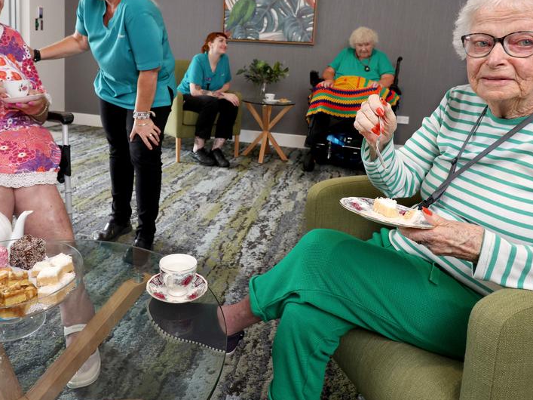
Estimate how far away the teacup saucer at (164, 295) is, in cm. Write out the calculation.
Opposite edges: (145, 288), (208, 288)
Real size ≈ 14.4 cm
Apparent size = 208 - 145 = 63 px
Focal length ≈ 460 px
Depth = focal length · real size / apparent size = 460 · 14.4 / 63 = 105.1 cm
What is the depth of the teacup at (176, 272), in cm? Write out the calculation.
Opposite edges: (177, 253), (177, 297)
Real size ≈ 10.1 cm
Apparent size = 297 - 253 = 44 px
Depth = focal length · real size / apparent size = 460 · 10.1 / 44 = 105.6 cm
